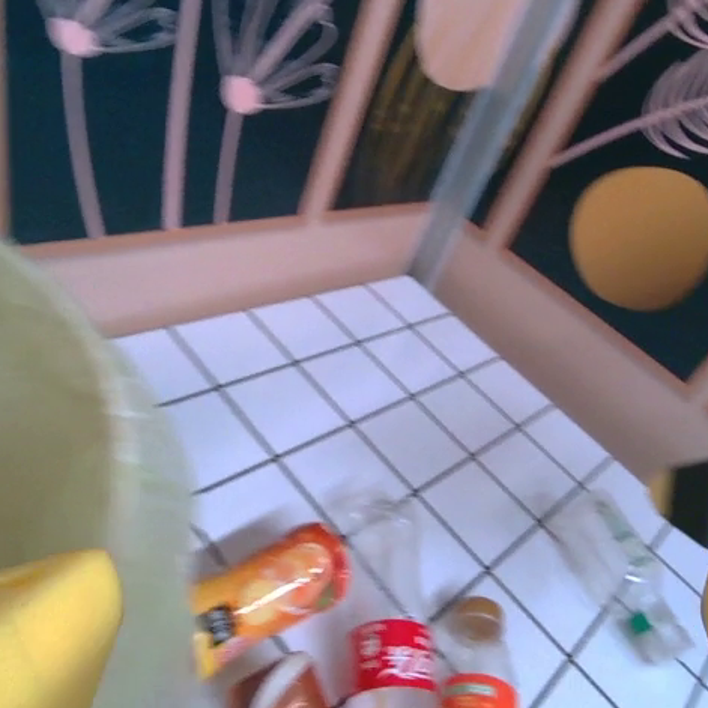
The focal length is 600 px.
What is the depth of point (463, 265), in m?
0.911
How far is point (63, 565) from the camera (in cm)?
8.4
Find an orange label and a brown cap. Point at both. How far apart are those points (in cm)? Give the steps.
Orange label: pixel (474, 698), depth ≈ 39.8 cm
Brown cap: pixel (477, 615), depth ≈ 46.4 cm
Offset in the image plane ≈ 3.0 cm
Depth offset = 46.4 - 39.8 = 6.6 cm
Total distance = sqrt(offset in the image plane^2 + depth offset^2) = sqrt(3.0^2 + 6.6^2) = 7.2 cm
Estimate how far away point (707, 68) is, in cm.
64.3
